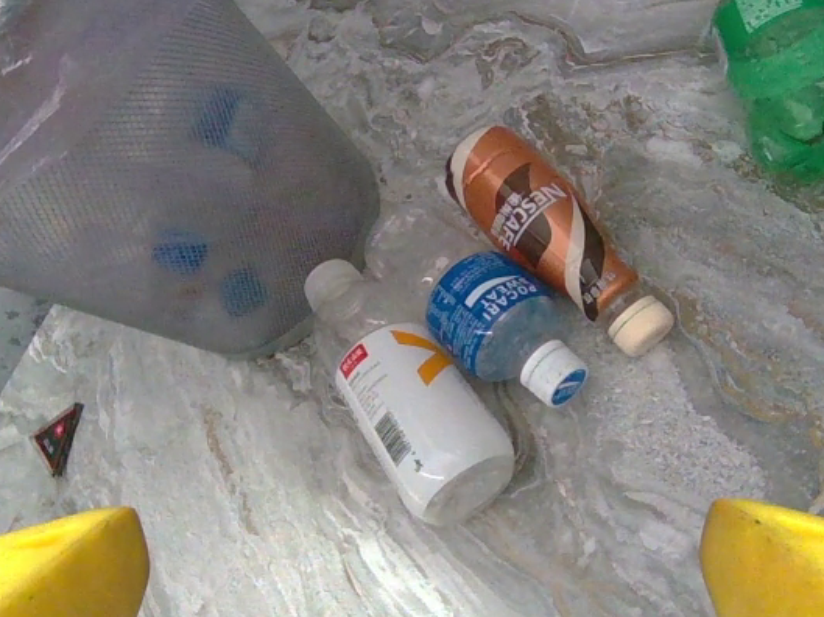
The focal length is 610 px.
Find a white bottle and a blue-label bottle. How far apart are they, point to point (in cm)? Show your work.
White bottle: pixel (416, 412), depth ~ 31.7 cm
Blue-label bottle: pixel (502, 318), depth ~ 32.1 cm
Difference across the image ~ 6.6 cm
Depth difference = 32.1 - 31.7 = 0.4 cm
Distance = sqrt(difference across the image**2 + depth difference**2) = sqrt(6.6**2 + 0.4**2) = 6.6 cm
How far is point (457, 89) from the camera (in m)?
0.49
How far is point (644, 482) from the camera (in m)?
0.32
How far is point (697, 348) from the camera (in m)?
0.33
